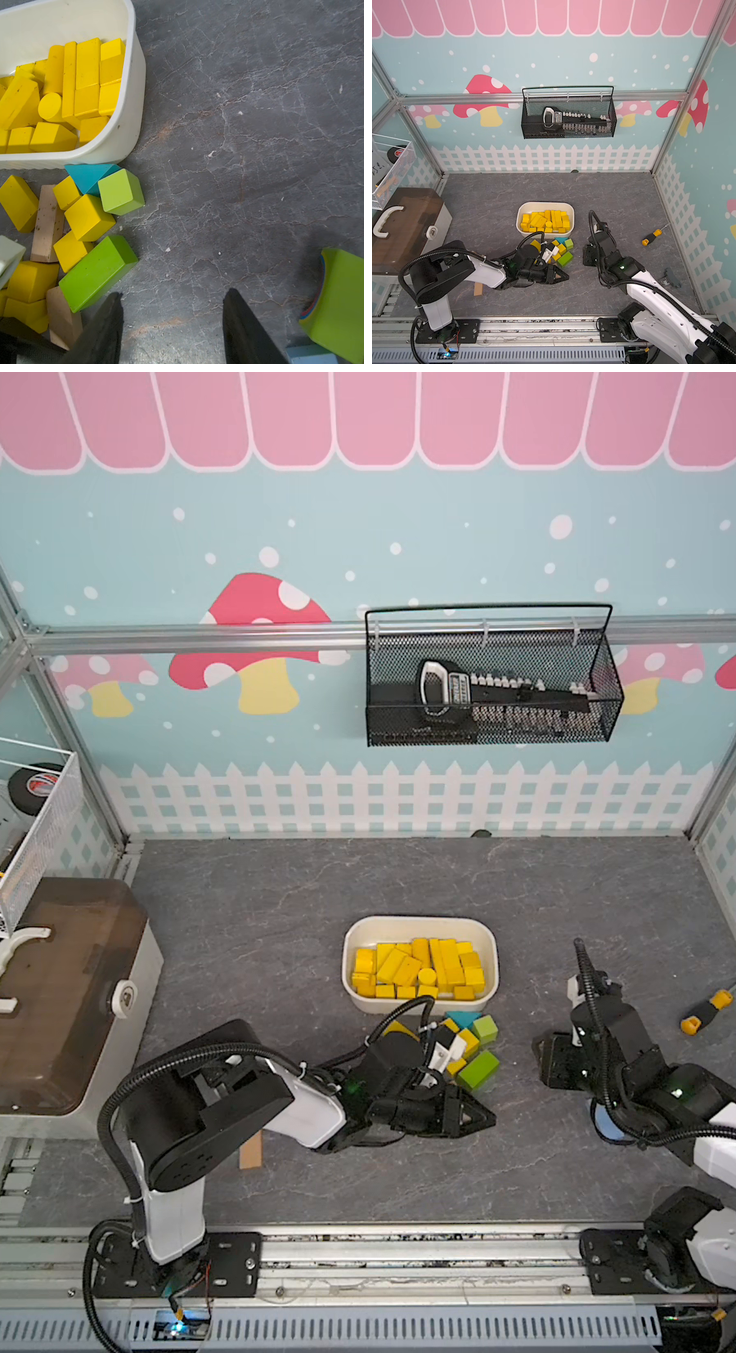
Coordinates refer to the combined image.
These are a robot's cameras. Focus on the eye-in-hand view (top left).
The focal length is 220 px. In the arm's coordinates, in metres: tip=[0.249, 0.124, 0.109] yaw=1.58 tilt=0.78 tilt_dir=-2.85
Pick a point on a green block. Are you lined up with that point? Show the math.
Green block: at (97, 271)
Going straight down, the gripper lands at: (201, 281)
Gap right in the picture ≈ -0.084 m
Gap up in the picture ≈ 0.009 m
Picture right, in the arm's axes = (cos(yaw), sin(yaw)) = (cos(1.58), sin(1.58)) = (-0.009, 1.000)
Picture up, in the arm's axes = (-sin(yaw), cos(yaw)) = (-1.000, -0.009)
Move = gap right · picture right + gap up · picture up = -0.084 · (-0.009, 1.000) + 0.009 · (-1.000, -0.009) = (-0.008, -0.084) m
Target = tip + move = (0.249, 0.124) + (-0.008, -0.084) = (0.241, 0.040) m
Distance to move = √((-0.008)² + (-0.084)²) = 0.084 m
Lined up (within 0.02 m)? 0.084 ≥ 0.02, so no
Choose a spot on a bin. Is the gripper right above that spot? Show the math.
Bin: at (131, 133)
Going straight down, the gripper lands at: (201, 281)
Gap right in the picture ≈ -0.058 m
Gap up in the picture ≈ 0.126 m
Picture right, in the arm's axes = (cos(yaw), sin(yaw)) = (cos(1.58), sin(1.58)) = (-0.009, 1.000)
Picture up, in the arm's axes = (-sin(yaw), cos(yaw)) = (-1.000, -0.009)
Move = gap right · picture right + gap up · picture up = -0.058 · (-0.009, 1.000) + 0.126 · (-1.000, -0.009) = (-0.125, -0.059) m
Target = tip + move = (0.249, 0.124) + (-0.125, -0.059) = (0.124, 0.065) m
Distance to move = √((-0.125)² + (-0.059)²) = 0.138 m
Lined up (within 0.02 m)? 0.138 ≥ 0.02, so no
